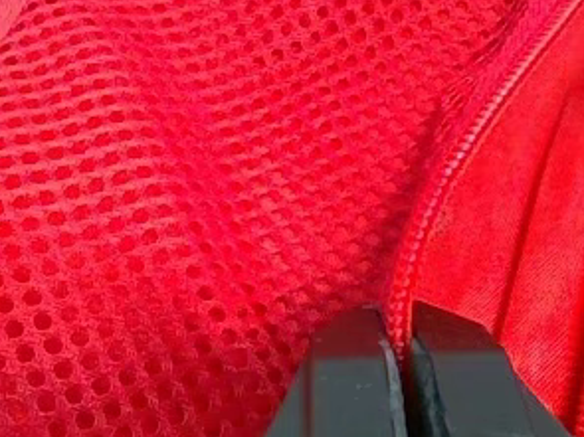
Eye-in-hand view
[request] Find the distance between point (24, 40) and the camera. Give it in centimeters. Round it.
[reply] 13 centimeters
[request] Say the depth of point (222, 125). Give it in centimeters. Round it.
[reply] 12 centimeters
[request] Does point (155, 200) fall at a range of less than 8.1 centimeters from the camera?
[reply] no
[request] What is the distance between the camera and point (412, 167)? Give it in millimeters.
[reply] 113 millimeters
